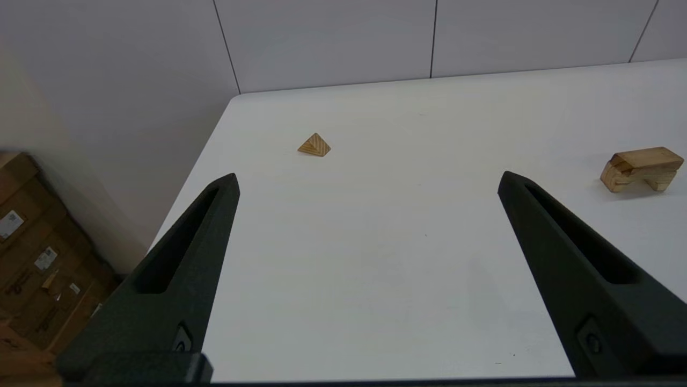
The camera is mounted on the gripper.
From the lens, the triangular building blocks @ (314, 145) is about 531 mm away.
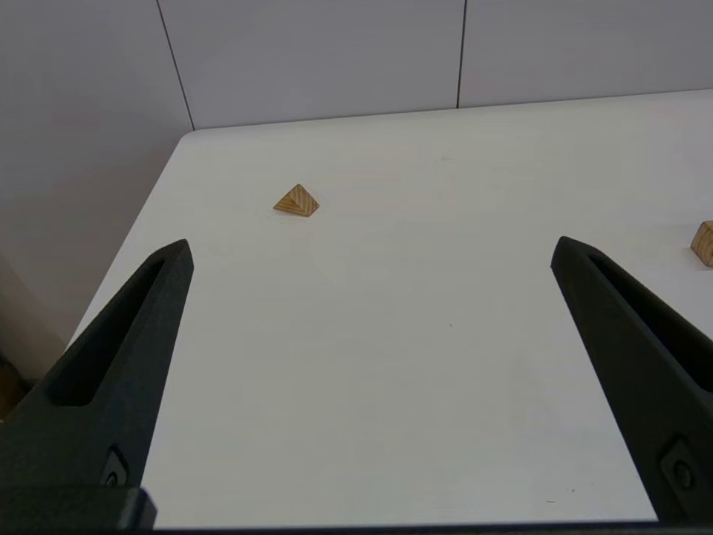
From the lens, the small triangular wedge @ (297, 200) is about 530 mm away.
